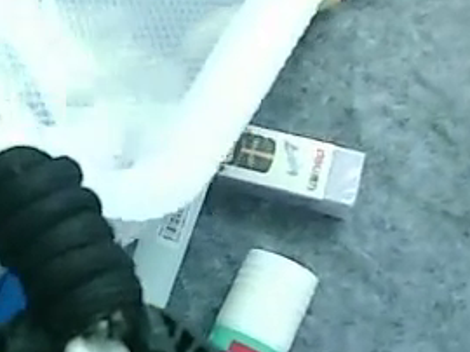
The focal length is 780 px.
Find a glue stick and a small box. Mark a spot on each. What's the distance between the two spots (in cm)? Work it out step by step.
Glue stick: pixel (261, 305), depth ≈ 19.3 cm
Small box: pixel (293, 168), depth ≈ 20.7 cm
Difference in the image plane ≈ 3.6 cm
Depth difference = 20.7 − 19.3 = 1.4 cm
Total distance = √(difference in the image plane² + depth difference²) = √(3.6² + 1.4²) = 3.9 cm
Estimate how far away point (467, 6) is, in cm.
23.4
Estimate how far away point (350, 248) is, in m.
0.215
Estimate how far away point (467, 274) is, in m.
0.211
